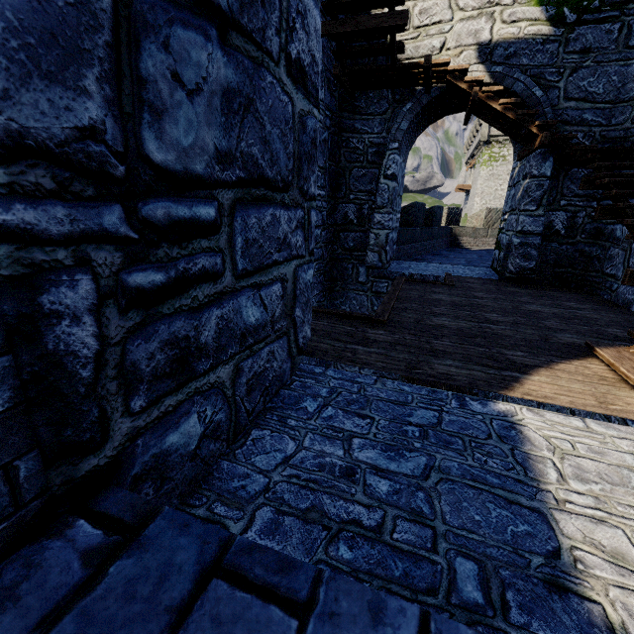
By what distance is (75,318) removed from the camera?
3.05 ft

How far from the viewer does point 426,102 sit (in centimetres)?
706

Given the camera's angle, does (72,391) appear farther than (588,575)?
No

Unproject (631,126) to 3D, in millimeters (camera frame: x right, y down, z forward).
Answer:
(5996, -3635, 6043)

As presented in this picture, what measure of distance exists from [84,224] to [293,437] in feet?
5.26

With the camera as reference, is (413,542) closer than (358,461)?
Yes

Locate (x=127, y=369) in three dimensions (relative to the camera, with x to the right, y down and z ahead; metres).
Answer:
(-0.67, 0.18, 1.12)

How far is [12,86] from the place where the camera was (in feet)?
2.39

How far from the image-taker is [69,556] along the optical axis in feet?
2.83

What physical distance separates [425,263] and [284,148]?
8.73 metres

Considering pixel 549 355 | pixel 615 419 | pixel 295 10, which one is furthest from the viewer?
pixel 615 419

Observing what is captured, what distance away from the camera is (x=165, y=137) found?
3.75 feet

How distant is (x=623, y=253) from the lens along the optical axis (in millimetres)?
5883

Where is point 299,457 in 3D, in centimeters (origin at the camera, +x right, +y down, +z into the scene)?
(-10, 82, 186)

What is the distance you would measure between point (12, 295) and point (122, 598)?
2.59ft

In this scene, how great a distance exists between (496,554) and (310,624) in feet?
3.47

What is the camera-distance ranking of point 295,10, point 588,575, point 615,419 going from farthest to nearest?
1. point 615,419
2. point 295,10
3. point 588,575

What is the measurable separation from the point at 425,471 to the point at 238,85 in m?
2.22

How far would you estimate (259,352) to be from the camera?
207 cm

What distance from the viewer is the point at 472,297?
5812mm

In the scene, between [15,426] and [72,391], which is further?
[72,391]

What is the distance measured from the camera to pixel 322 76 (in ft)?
21.6

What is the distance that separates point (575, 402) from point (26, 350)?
3.37m
